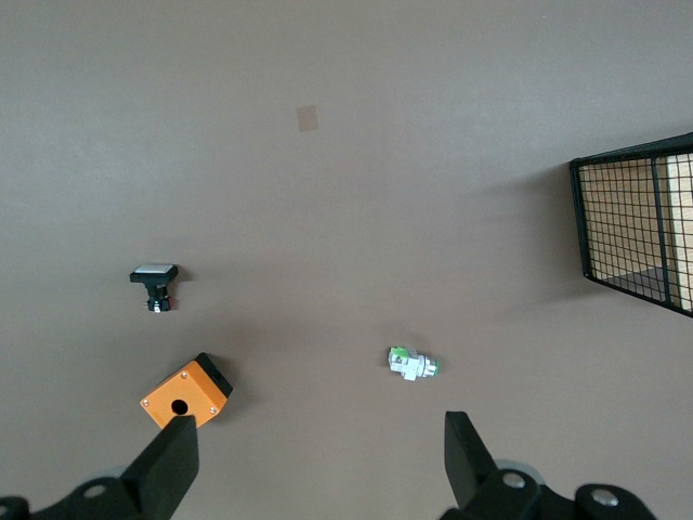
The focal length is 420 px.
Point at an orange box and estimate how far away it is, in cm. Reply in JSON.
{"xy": [196, 390], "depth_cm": 52.3}
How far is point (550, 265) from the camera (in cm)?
55.7
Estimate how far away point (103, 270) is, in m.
0.56
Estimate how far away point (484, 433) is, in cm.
60.3
